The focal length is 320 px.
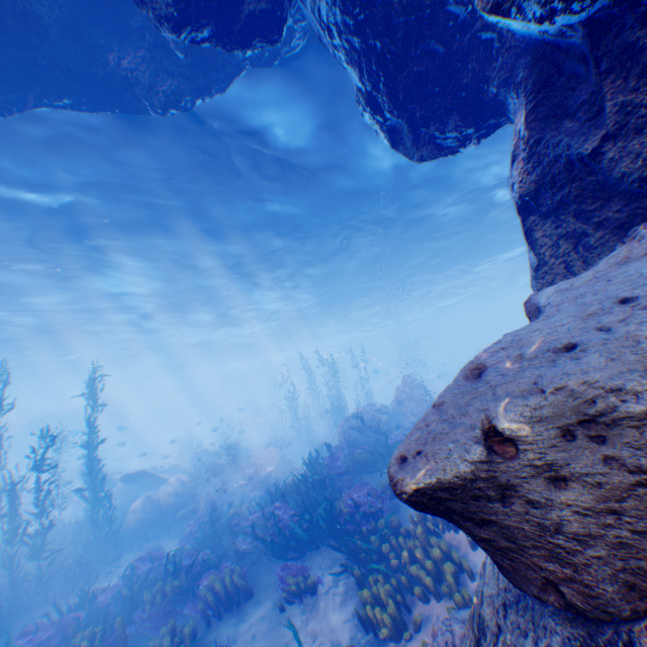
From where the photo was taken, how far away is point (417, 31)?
4.04 metres

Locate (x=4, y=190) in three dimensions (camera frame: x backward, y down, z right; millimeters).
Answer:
(-10055, -4132, -9913)

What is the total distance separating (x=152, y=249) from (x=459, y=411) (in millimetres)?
16144

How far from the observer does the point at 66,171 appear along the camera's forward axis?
9836mm

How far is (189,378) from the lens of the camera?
68688 millimetres

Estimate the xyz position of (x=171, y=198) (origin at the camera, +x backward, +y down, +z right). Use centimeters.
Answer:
(-1204, -465, -566)

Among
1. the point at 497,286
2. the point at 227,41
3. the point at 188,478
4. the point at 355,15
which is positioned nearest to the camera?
the point at 355,15

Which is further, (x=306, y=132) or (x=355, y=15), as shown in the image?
(x=306, y=132)

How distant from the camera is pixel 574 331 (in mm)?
2373

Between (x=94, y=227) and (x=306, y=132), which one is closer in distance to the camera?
(x=306, y=132)

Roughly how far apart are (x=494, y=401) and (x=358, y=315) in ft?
127

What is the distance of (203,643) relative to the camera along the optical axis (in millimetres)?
6953

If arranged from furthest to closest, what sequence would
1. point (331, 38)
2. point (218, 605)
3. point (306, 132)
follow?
point (306, 132)
point (218, 605)
point (331, 38)

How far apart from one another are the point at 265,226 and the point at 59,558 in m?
15.5

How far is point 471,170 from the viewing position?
14391mm

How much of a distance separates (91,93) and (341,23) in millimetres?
5649

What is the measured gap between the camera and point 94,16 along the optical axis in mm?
5906

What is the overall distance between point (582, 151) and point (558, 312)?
69.7 inches

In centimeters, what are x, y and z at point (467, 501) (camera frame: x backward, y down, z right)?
(-228, 126, 101)

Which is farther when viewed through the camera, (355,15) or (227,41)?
(227,41)

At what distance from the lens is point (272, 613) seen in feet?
22.9

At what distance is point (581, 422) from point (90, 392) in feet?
62.6

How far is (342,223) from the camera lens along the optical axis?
54.7 ft
